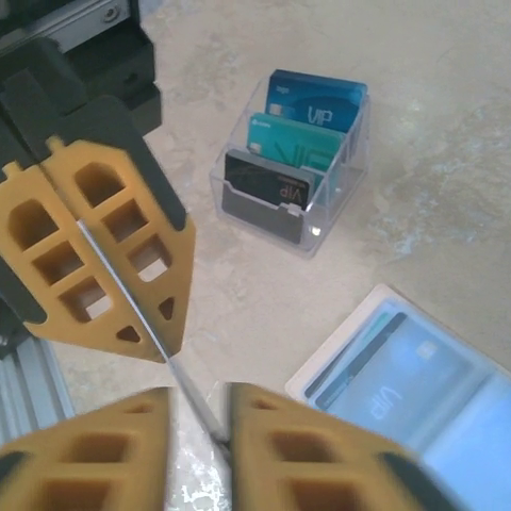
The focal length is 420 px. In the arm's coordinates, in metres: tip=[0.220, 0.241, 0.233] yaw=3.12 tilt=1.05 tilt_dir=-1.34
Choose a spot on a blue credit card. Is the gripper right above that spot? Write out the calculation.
Blue credit card: at (314, 100)
Where the gripper would land: (342, 465)
Error right in the image ~ 0.029 m (measured parallel to the ground, though from here the point appears left of the landing spot)
Error up in the image ~ 0.256 m
Image right, in the arm's axes = (cos(yaw), sin(yaw)) = (cos(3.12), sin(3.12)) = (-1.000, 0.022)
Image up, in the arm's axes = (-sin(yaw), cos(yaw)) = (-0.022, -1.000)
Move = error right * image right + error up * image up = 0.029 * (-1.000, 0.022) + 0.256 * (-0.022, -1.000) = (-0.035, -0.255) m
New position = tip + move = (0.220, 0.241) + (-0.035, -0.255) = (0.185, -0.014) m
Distance to move = sqrt((-0.035)**2 + (-0.255)**2) = 0.257 m
Lined up (within 0.02 m)? 0.257 >= 0.02, so no
